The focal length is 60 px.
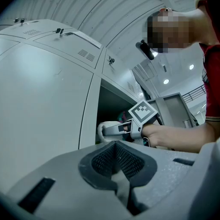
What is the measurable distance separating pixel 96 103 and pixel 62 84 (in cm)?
8.9

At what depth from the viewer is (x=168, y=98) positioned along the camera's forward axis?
27.2cm

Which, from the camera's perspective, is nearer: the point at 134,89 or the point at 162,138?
the point at 162,138

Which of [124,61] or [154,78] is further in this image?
[154,78]

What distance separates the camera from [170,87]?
4.26 m

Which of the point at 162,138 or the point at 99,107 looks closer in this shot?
the point at 162,138

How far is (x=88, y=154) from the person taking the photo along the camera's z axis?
68 mm

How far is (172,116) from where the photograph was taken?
240 millimetres

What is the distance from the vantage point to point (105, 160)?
75mm

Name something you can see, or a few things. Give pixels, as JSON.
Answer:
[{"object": "closed locker door", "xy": [35, 107]}]

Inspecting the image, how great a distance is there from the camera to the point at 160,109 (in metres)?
0.27

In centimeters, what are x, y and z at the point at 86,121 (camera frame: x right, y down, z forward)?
(-4.7, 2.3, 12.4)

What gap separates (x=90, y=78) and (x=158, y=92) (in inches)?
262.44

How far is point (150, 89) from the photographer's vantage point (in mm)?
4605

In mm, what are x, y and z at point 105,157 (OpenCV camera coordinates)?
(-7, 65, 77)

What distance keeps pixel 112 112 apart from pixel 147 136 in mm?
315

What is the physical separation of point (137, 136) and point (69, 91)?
0.657 feet

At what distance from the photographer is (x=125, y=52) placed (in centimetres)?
117.4
